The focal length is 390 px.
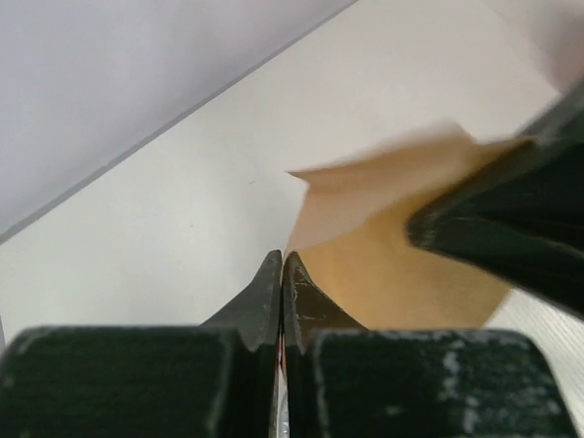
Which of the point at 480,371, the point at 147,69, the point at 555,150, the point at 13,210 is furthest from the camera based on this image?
the point at 13,210

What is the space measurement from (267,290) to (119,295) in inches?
20.25

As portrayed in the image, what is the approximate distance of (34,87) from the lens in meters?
0.49

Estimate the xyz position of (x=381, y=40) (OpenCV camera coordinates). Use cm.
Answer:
(13.6, -27.4, 57.5)

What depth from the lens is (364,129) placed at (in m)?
0.53

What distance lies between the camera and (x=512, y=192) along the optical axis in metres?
0.12

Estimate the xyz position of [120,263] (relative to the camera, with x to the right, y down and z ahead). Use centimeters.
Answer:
(-25.8, 6.5, 56.6)

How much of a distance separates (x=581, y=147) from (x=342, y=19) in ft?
1.98

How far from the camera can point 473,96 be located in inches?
19.81

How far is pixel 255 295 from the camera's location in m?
0.10

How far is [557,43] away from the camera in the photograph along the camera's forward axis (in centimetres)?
49.5

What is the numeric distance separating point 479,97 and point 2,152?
678mm

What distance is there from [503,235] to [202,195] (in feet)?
1.61

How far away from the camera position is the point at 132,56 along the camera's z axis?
0.53 meters

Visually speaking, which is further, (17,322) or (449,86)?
(17,322)

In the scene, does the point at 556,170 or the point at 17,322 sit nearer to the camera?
the point at 556,170

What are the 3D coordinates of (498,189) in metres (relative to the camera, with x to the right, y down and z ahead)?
(0.063, -0.009, 0.116)

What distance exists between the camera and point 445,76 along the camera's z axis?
524mm

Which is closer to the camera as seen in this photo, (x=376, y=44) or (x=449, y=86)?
(x=449, y=86)

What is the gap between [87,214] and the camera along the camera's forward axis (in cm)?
61.9

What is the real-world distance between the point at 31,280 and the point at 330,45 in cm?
60.9

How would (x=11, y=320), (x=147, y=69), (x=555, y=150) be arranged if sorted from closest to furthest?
(x=555, y=150)
(x=147, y=69)
(x=11, y=320)

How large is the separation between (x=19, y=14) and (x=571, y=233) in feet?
1.82
